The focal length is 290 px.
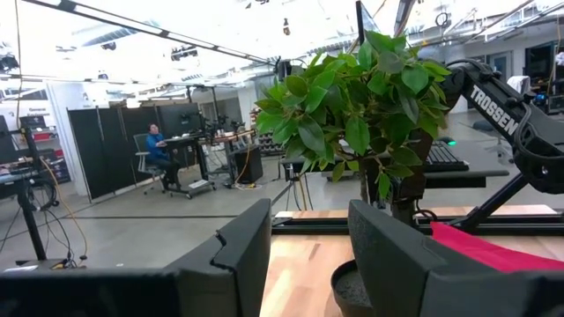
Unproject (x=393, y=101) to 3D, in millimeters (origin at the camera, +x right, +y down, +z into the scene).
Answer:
(115, -63, 299)

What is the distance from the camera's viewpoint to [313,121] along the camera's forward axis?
291 mm

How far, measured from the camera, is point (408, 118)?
12.15 inches

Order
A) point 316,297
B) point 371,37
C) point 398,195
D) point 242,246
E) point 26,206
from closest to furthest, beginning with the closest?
point 242,246 → point 371,37 → point 316,297 → point 398,195 → point 26,206

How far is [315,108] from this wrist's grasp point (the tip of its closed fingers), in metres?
0.179

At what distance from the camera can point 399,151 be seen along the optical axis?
341 mm

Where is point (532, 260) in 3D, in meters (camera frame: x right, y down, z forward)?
(0.520, 0.206, 0.591)

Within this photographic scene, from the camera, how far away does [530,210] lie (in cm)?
81.4

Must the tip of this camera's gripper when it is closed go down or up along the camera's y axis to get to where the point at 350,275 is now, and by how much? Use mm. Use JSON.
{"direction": "down", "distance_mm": 178}

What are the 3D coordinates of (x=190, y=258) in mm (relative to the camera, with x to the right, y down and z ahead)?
(-21, 21, 63)

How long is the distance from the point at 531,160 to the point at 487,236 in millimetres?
473

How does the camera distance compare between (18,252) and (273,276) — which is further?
(18,252)

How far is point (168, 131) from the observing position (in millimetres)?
5210

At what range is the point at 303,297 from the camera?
60.9cm

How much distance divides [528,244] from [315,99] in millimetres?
720

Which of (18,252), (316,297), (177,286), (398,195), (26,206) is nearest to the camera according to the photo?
(177,286)

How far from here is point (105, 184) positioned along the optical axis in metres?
4.824

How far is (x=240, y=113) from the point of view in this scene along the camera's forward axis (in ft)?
18.224

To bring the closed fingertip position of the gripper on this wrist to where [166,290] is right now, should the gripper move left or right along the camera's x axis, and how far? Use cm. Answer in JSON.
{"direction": "left", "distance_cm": 2.5}

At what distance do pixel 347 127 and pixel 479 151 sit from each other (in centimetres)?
134.5

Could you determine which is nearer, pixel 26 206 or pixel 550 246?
pixel 550 246

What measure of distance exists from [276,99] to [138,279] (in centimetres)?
28.4

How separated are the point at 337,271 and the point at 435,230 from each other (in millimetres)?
407

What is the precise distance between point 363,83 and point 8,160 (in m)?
3.154

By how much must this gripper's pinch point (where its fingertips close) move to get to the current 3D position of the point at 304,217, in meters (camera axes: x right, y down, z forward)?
(0.062, 0.183, 0.918)

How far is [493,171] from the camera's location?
3.497ft

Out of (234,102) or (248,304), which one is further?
(234,102)
